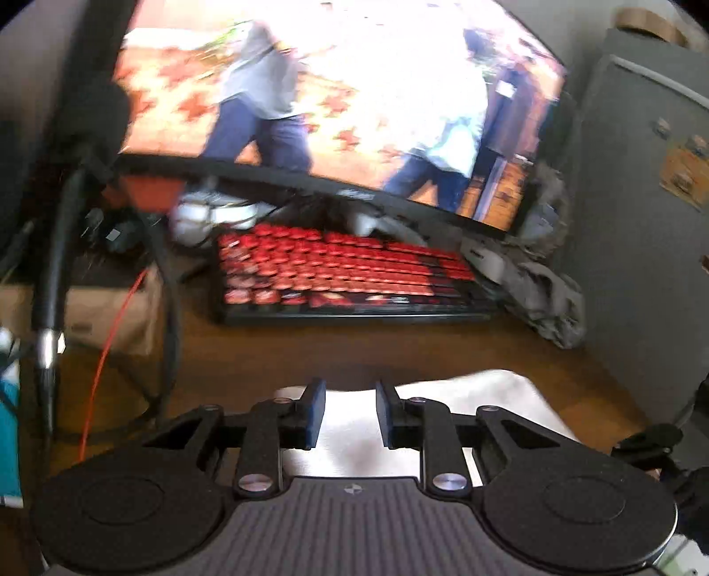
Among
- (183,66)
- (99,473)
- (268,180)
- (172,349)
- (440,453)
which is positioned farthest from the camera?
(268,180)

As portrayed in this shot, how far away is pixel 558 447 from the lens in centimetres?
6.6

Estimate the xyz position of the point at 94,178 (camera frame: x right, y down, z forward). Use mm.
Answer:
(-171, -87, 153)

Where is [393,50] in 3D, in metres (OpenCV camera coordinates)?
(0.043, -0.289, 0.282)

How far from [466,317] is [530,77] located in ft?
1.268

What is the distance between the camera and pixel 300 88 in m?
0.277

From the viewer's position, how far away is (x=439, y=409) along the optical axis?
0.326 ft

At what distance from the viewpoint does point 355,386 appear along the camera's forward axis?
10.05 inches

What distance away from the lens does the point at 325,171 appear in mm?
344

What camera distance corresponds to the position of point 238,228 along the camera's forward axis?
322 millimetres

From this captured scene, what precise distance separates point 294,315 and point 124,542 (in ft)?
0.801

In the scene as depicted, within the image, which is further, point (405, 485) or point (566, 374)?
point (566, 374)

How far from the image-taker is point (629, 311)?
423 millimetres

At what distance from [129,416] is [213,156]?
0.251 metres

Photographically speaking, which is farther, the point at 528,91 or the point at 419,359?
the point at 528,91

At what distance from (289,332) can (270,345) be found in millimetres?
25

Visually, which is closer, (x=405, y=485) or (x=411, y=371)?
(x=405, y=485)

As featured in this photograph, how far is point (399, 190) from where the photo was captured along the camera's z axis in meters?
0.396

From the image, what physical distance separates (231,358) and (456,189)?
14.54 inches

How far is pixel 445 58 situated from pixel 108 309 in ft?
1.407

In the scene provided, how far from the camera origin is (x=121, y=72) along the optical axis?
0.186 metres

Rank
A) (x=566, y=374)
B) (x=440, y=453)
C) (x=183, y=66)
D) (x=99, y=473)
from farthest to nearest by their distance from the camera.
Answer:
(x=566, y=374)
(x=183, y=66)
(x=440, y=453)
(x=99, y=473)

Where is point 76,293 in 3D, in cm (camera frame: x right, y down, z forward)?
(-17.8, -1.1, 15.6)
